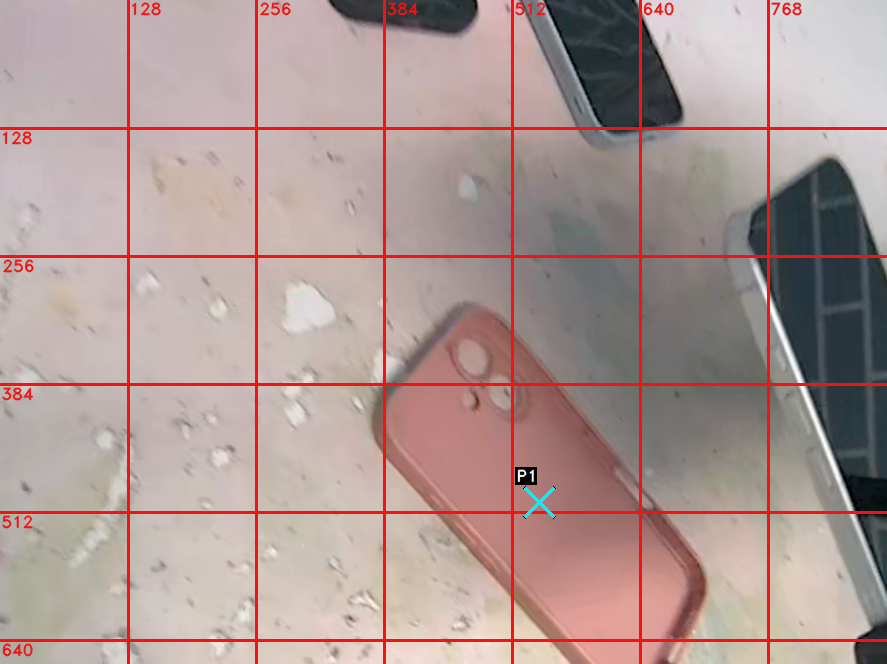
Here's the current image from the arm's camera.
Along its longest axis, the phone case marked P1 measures 15.5 cm.
